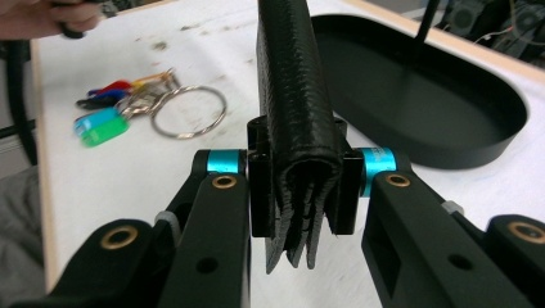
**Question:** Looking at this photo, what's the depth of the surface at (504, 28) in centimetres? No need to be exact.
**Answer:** ~132cm

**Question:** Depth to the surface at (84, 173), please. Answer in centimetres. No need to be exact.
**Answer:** ~27cm

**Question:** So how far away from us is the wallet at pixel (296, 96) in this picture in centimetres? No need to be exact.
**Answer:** ~9cm

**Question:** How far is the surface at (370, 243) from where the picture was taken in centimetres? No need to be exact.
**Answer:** ~8cm

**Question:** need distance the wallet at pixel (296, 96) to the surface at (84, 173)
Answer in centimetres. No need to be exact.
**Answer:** ~26cm

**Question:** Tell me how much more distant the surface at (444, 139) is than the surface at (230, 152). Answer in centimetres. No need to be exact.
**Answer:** ~17cm

